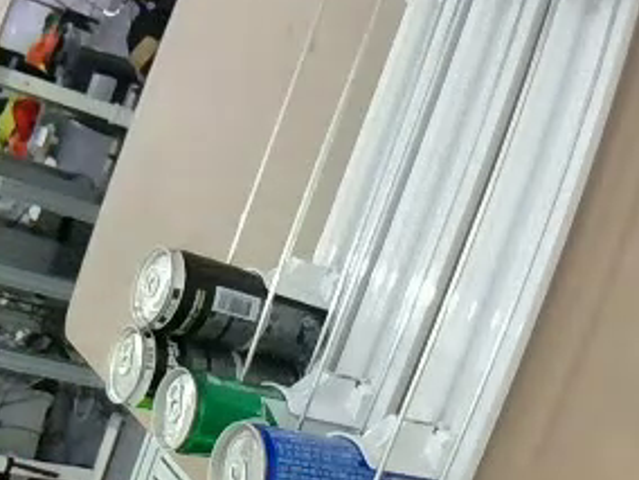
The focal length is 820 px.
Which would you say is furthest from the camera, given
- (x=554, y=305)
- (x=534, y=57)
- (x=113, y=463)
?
(x=113, y=463)

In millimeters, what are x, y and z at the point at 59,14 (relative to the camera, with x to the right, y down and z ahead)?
(-1429, -1311, 4358)

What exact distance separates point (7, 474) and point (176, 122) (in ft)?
7.982

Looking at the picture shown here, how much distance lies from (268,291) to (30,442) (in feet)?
10.350

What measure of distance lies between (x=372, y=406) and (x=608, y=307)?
0.593 feet

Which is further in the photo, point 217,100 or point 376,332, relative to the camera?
point 217,100

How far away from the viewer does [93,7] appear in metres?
4.343

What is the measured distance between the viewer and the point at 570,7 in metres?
0.507

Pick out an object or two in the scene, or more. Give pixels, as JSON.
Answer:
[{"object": "clear three-lane rack", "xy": [469, 154]}]

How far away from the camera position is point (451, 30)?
0.592 m

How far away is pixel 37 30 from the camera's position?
14.221ft

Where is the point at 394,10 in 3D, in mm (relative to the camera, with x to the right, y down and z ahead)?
(64, -193, 665)

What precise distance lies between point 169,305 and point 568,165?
0.855 ft

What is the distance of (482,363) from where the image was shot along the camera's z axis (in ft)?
1.567

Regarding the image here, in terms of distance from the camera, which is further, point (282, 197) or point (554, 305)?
point (282, 197)

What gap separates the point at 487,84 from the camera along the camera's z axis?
54.5cm

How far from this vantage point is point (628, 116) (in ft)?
1.492

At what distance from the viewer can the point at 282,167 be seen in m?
0.730
